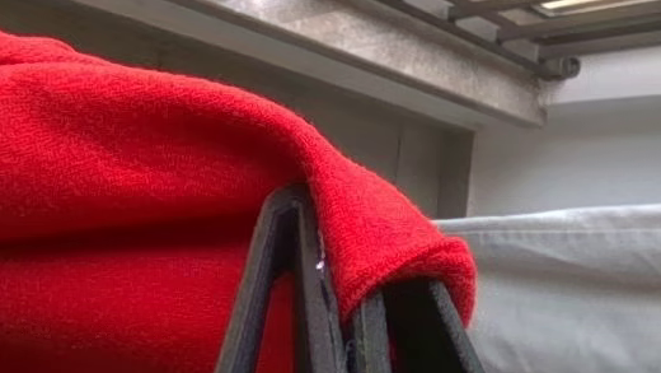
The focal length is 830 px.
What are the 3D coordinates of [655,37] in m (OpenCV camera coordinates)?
(0.546, -0.249, 1.469)

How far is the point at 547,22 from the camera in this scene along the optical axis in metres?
1.421

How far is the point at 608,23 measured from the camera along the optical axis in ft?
4.704

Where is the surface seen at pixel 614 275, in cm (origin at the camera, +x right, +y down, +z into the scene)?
(29.2, 9.4, 88.0)

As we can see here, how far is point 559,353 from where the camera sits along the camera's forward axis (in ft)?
2.989

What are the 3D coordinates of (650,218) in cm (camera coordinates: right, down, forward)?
(32.1, 3.4, 86.4)

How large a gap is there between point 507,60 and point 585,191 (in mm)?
285

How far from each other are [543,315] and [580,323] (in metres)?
0.044

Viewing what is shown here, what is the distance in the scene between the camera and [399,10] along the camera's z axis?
1329 mm

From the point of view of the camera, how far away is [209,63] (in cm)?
144.0

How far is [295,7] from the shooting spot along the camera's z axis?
1214mm

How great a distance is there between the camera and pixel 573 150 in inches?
63.24

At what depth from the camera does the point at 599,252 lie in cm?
88.5

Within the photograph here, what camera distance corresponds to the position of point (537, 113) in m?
1.651
